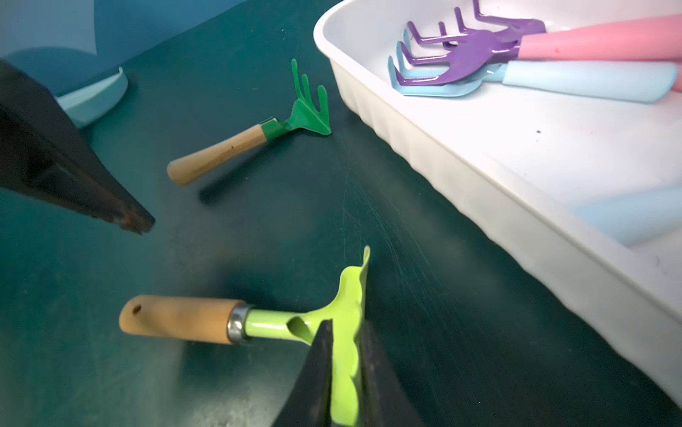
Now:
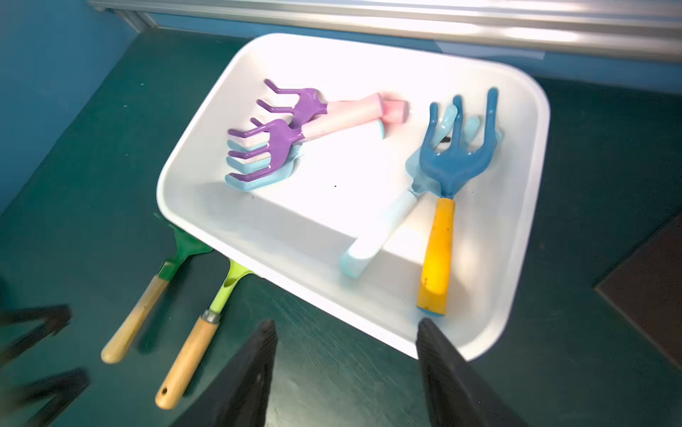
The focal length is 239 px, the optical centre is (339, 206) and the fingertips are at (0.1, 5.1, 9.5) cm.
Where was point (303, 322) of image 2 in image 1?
[420, 281]
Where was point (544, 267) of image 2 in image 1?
out of view
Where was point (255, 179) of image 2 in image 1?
[415, 85]
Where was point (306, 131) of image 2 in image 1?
[528, 45]
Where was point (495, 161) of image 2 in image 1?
out of view
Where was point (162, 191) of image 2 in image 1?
[323, 25]
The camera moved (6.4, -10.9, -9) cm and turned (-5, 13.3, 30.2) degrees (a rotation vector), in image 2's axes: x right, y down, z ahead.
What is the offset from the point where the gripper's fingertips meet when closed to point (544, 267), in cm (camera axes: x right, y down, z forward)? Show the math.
Match in image 1: out of view, so can't triangulate
Depth by eye ≈ 22.6 cm
Right of the camera ≈ 19.5 cm
Down from the camera ≈ 5.4 cm
Offset = (right, down, depth) - fingertips = (19.5, 5.4, 22.6) - (0.1, 5.1, 9.5) = (19.4, 0.3, 13.1) cm
Would closing now pinch that exact spot? no
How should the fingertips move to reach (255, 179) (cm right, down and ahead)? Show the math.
Match in image 1: (415, 85)
Lens distortion: small
Corrected for the turn = (415, 85) rotated by (5, -13.3, -30.2) degrees = (284, 52)
Disparity in y = 52 - 179 = -127 px
Pixels from centre = 52 - 206 = -154 px
Depth = (focal length * move down - pixels from centre * move ahead) / disparity = (239 * (-10.9) - (-154) * (-9)) / (-127) = (-2605.1 - 1386) / (-127) = -3991.1 / (-127) = 31.4 cm
Right of the camera ≈ -11.0 cm
Down from the camera ≈ -3.4 cm
Offset = (right, down, depth) - fingertips = (-11.0, -3.4, 31.4) - (0.1, 5.1, 9.5) = (-11.1, -8.5, 21.9) cm
Would closing now pinch that exact spot? no
